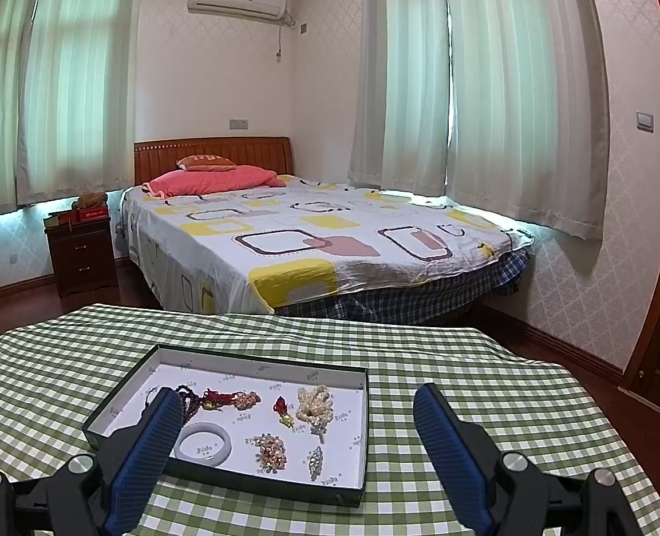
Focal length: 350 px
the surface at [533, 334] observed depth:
1.6 meters
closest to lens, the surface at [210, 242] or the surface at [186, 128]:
the surface at [210, 242]
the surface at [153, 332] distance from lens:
0.6 meters
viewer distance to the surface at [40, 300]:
1.8 meters
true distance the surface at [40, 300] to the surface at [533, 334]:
3.0 meters
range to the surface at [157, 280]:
1.4 meters
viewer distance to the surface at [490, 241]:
1.4 meters
